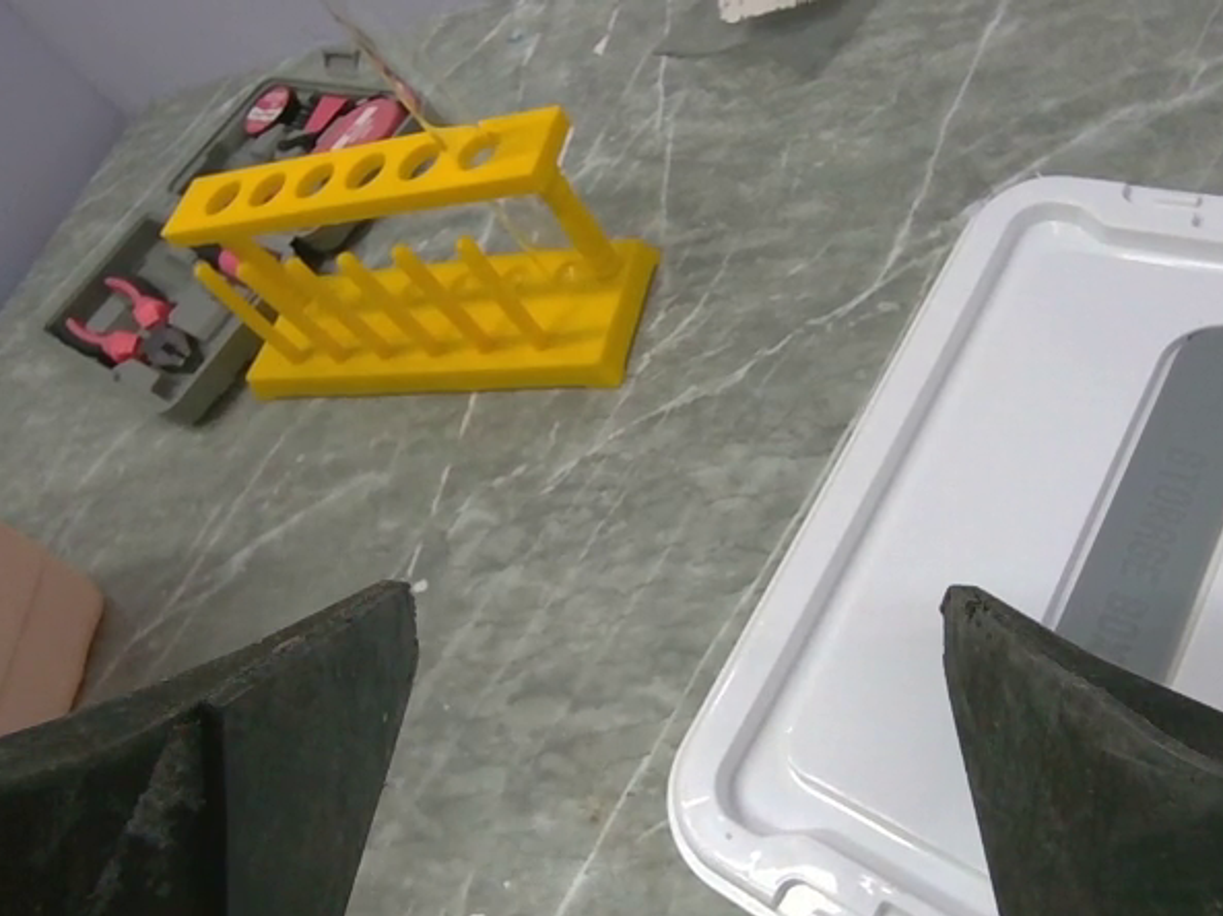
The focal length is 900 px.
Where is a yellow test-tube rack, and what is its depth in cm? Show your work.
Pixel: (477, 320)
Edges: (390, 139), (437, 390)
Apparent size = √((437 − 390)² + (390 − 139)²) = 255 px
Physical size ≈ 11.5 cm
Distance = focal length × physical size / apparent size = 900 × 11.5 / 255 = 40.6 cm
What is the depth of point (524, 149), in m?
0.356
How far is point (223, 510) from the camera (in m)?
0.464
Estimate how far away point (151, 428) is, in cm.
52.8
